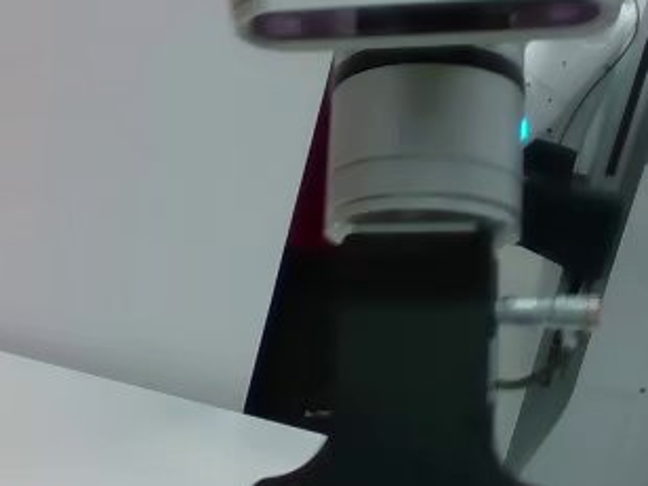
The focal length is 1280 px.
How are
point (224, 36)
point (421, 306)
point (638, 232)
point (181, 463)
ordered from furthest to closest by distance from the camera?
point (638, 232) > point (224, 36) > point (181, 463) > point (421, 306)

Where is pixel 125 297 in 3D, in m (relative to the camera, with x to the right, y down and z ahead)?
(-0.134, 0.037, 0.860)

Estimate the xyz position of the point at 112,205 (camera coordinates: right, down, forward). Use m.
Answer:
(-0.141, -0.025, 0.849)

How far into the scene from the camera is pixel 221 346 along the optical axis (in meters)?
0.868

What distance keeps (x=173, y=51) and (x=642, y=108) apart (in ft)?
4.321

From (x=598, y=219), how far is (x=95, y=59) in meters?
1.339

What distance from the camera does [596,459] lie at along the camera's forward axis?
2119mm

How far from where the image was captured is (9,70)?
83.3cm

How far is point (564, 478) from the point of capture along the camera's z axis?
2126 mm

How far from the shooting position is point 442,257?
0.330 metres

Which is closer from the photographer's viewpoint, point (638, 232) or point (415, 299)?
point (415, 299)

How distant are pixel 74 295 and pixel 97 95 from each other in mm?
135

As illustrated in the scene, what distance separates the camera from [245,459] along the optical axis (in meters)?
0.758

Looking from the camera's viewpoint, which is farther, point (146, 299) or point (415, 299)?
point (146, 299)

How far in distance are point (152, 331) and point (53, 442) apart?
167 mm

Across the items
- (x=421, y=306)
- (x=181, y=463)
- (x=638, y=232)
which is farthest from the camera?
(x=638, y=232)

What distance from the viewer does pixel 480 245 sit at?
330 millimetres

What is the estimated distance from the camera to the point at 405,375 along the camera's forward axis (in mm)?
334

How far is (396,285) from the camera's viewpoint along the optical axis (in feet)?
1.090

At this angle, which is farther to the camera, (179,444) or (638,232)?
(638,232)

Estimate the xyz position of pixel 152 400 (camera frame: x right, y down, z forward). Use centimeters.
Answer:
(-11.1, 10.2, 82.0)

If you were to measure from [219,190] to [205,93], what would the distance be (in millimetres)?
64

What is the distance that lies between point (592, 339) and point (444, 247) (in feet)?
5.915
